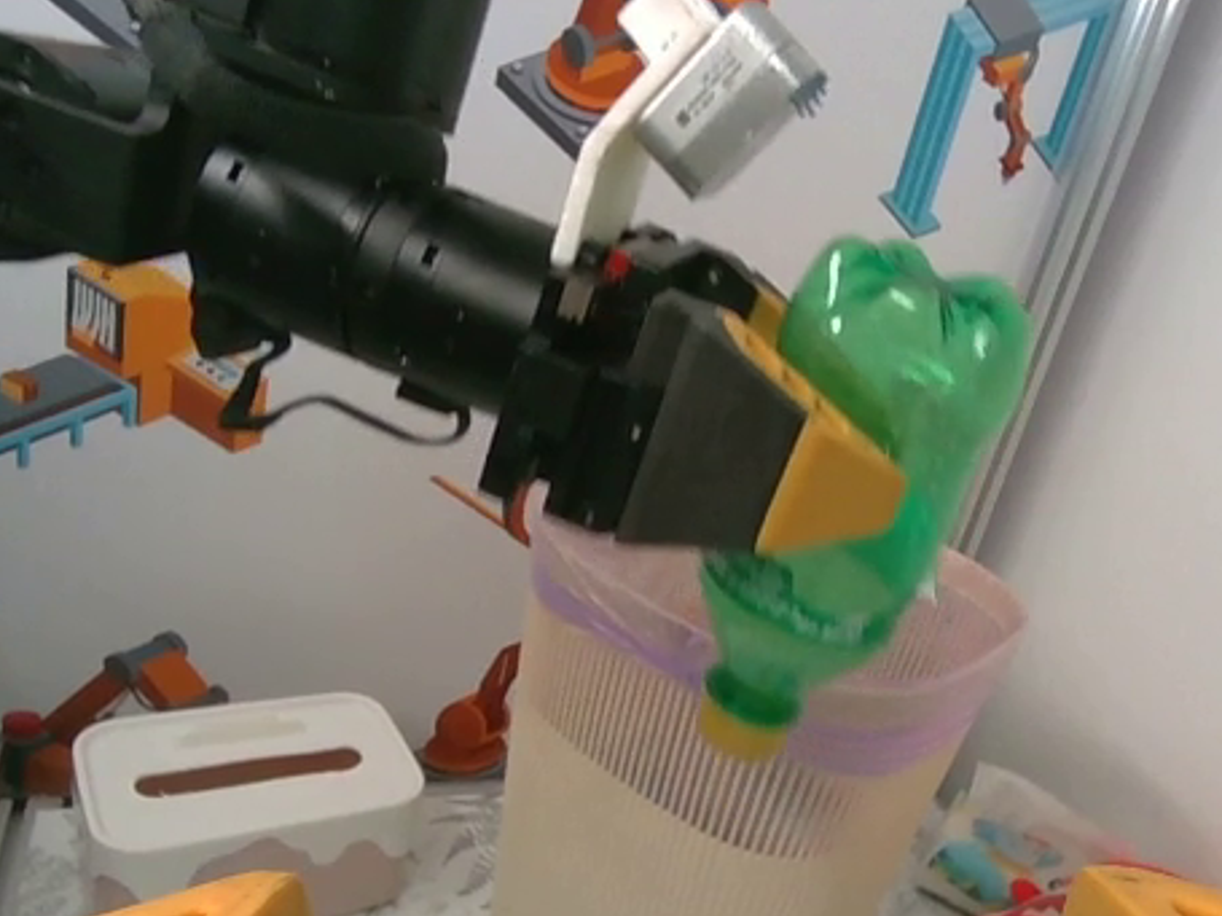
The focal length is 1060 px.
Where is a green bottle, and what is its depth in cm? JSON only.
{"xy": [922, 353], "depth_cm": 26.4}
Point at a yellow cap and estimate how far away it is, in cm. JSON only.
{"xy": [753, 742], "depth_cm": 34.5}
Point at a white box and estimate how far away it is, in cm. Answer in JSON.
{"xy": [307, 783], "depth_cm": 64.2}
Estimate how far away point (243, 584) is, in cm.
75.1
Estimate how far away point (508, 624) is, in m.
0.844
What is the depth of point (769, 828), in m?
0.508
